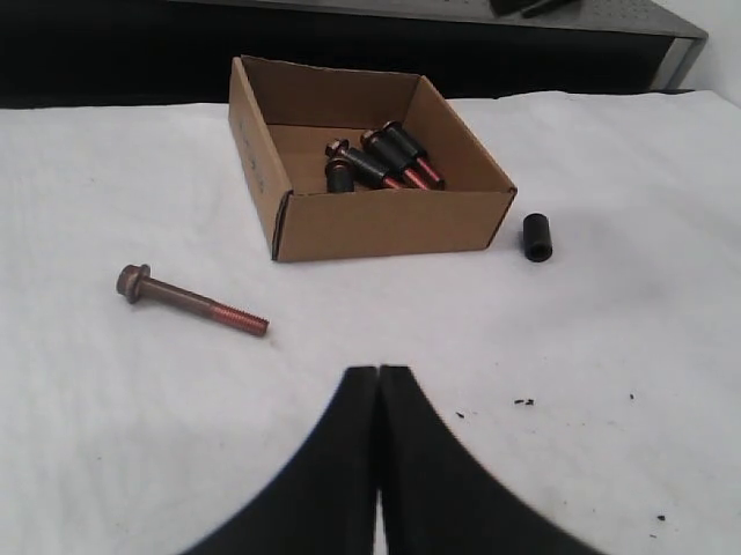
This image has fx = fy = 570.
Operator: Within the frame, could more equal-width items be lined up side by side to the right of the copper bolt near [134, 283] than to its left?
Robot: yes
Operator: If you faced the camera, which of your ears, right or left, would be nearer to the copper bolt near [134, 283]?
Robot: right
